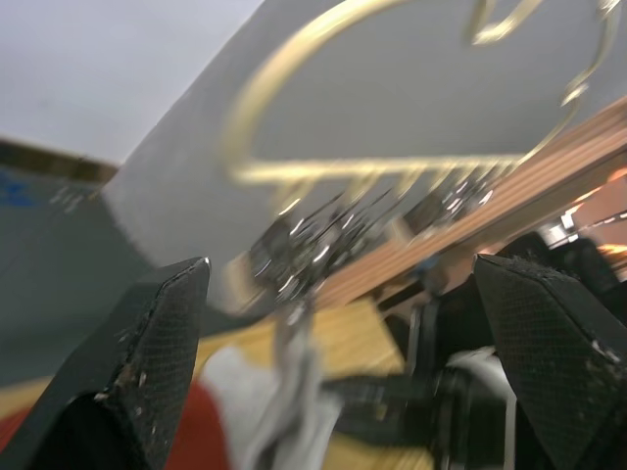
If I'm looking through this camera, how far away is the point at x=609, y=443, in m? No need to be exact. The camera is 0.06 m from the point at x=609, y=443.
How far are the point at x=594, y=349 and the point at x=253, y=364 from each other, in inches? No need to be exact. Roughly 13 in in a straight line.
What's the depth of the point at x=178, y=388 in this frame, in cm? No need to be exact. I'd estimate 8 cm.
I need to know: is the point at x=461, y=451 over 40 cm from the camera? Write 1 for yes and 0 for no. 0
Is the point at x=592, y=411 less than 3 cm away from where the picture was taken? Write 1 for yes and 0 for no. 0
